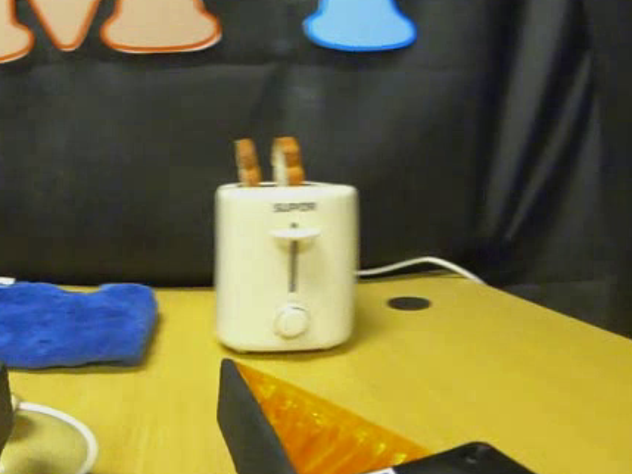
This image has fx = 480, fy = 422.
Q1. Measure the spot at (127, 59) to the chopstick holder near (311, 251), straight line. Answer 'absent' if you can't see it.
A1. absent

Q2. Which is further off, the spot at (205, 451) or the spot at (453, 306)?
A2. The spot at (453, 306)

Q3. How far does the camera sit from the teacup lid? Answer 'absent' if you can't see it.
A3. absent

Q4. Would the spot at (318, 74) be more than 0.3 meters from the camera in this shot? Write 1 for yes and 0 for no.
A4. 1

